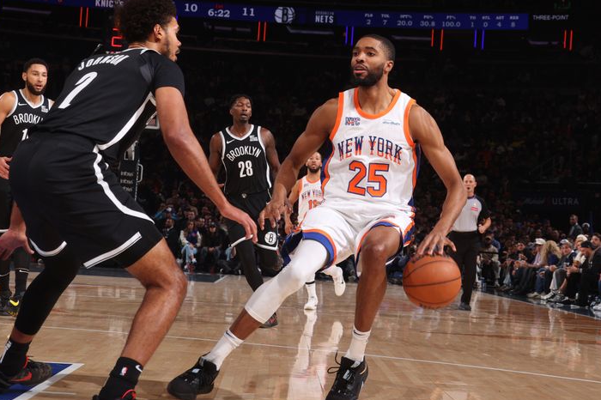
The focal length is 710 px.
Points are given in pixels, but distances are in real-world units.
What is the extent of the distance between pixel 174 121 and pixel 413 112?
159cm

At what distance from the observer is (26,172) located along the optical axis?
2889 millimetres

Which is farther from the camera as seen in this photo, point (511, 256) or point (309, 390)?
point (511, 256)

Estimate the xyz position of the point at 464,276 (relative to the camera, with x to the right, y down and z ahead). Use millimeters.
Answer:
(2338, 1098, 10143)

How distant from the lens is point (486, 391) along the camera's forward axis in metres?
3.83

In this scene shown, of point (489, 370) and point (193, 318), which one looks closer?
point (489, 370)

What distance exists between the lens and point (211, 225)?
1688cm

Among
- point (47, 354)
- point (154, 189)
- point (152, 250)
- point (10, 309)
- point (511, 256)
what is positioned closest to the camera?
point (152, 250)

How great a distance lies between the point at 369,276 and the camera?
3.62 meters

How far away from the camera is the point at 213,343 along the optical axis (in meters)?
5.14

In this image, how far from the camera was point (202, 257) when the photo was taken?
1656cm

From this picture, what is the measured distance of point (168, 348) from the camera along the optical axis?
4.80 m

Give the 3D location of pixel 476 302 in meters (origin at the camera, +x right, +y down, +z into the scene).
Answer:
(2.81, 1.64, 11.37)

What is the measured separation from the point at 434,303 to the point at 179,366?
1.54m

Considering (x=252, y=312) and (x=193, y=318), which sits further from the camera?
(x=193, y=318)

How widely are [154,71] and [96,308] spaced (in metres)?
4.79

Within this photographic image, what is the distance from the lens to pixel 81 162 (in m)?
2.88

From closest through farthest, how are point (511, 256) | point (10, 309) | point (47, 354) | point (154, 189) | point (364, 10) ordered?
1. point (47, 354)
2. point (10, 309)
3. point (511, 256)
4. point (154, 189)
5. point (364, 10)

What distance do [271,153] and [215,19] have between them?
69.4 feet

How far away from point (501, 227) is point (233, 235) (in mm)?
13674

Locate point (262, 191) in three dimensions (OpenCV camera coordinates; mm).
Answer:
(-379, -81, 7058)

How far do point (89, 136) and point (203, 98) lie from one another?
79.6 feet

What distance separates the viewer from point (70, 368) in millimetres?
3823
